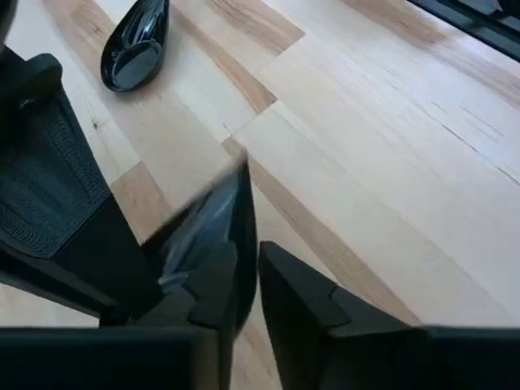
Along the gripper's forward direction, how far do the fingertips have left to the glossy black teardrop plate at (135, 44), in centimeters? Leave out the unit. 17
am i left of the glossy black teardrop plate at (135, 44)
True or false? false
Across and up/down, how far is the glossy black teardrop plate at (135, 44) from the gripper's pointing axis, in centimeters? 7 to the left, 7 up
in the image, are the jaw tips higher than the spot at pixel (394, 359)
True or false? true
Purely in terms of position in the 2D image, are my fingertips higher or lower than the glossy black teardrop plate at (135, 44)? lower
